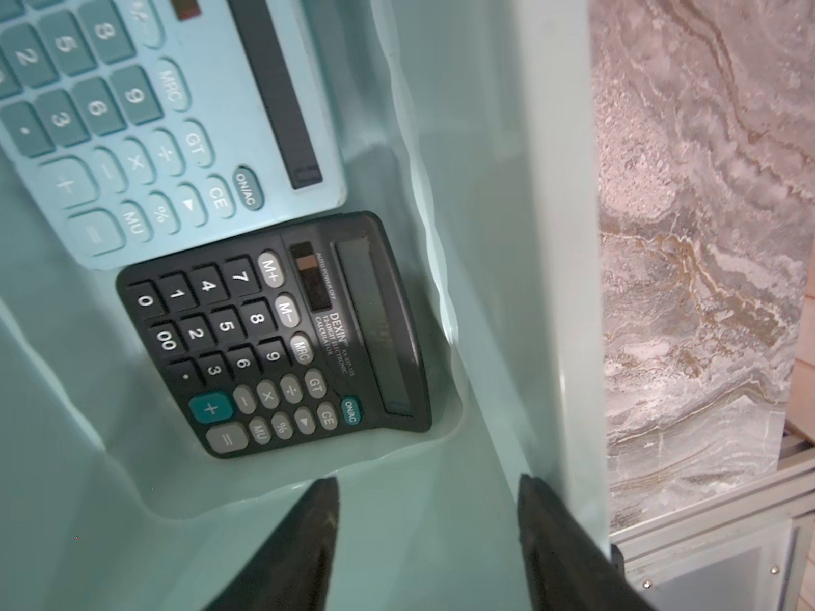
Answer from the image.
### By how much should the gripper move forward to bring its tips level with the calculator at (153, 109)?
9.3 cm

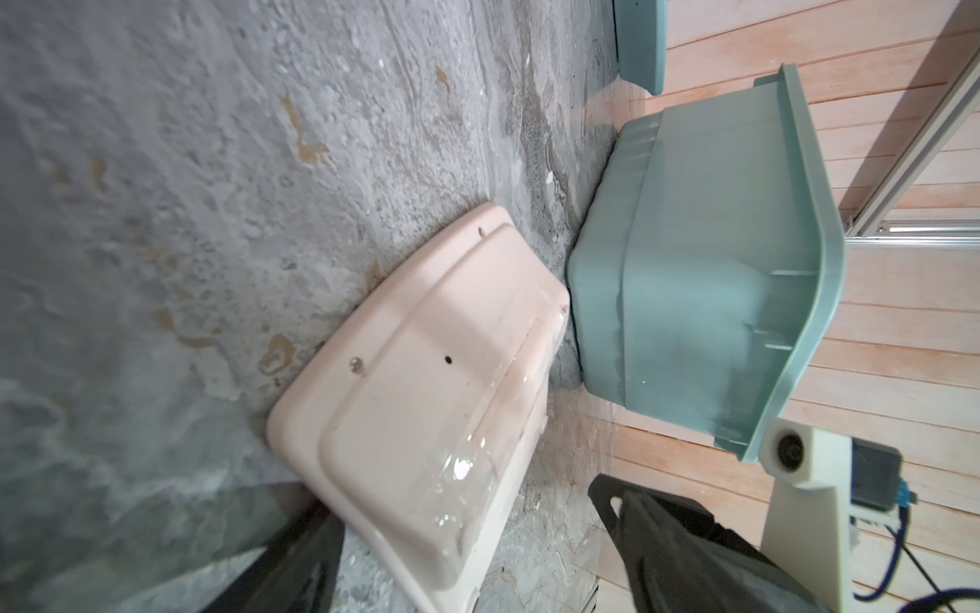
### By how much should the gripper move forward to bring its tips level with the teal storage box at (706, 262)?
12.4 cm

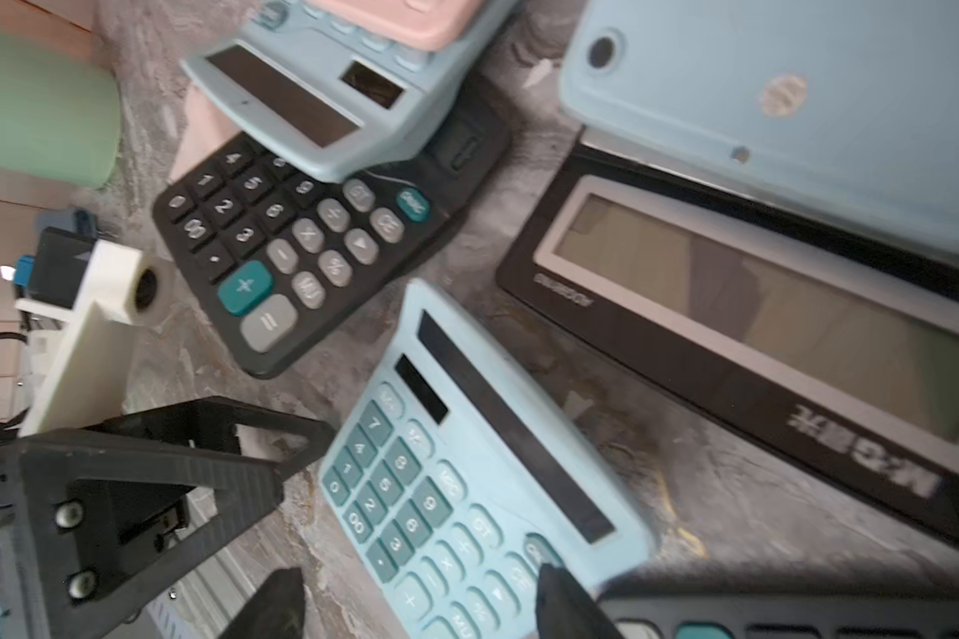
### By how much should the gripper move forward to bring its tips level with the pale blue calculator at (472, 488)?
7.3 cm

